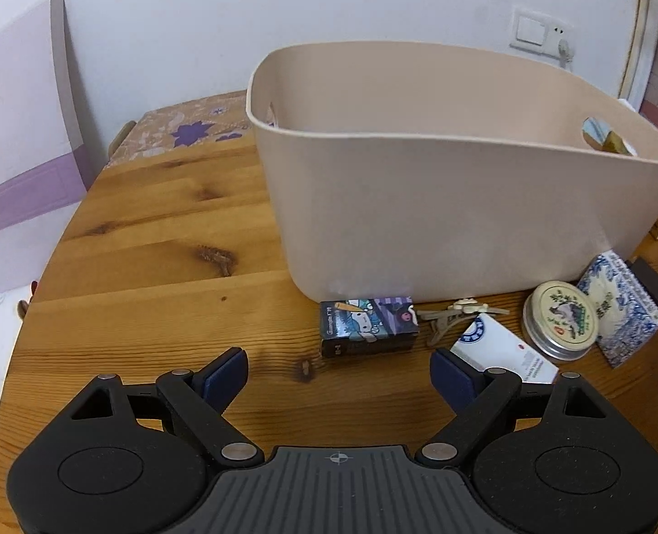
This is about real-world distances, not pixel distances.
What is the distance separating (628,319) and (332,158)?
19.8 cm

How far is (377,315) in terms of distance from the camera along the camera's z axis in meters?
0.18

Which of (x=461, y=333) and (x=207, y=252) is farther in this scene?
(x=207, y=252)

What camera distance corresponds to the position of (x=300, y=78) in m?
0.26

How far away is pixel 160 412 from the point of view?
0.09m

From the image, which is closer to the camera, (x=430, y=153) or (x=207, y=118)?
(x=430, y=153)

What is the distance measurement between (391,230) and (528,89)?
27.6 cm

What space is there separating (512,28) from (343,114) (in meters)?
0.49

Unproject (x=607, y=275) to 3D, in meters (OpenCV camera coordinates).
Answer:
(0.176, 0.004, 0.162)

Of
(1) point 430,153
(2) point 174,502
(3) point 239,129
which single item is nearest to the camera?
(2) point 174,502

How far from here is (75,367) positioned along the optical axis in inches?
7.09

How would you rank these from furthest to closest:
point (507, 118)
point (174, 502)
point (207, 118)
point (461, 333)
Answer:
point (207, 118)
point (507, 118)
point (461, 333)
point (174, 502)

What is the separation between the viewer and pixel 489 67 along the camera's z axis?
10.24 inches

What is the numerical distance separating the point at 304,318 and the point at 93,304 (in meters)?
0.17

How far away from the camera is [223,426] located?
70 millimetres

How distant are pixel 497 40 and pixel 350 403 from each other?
2.181 ft

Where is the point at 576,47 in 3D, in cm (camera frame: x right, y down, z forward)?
(53.1, -48.2, 47.1)

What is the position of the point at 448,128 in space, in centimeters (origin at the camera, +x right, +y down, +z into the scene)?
(11.8, -14.0, 30.5)

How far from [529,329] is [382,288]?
9.4 cm

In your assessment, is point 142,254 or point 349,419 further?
point 142,254

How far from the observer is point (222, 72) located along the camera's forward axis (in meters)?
0.48

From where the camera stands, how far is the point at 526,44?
1.574 feet

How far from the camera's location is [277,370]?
182 mm
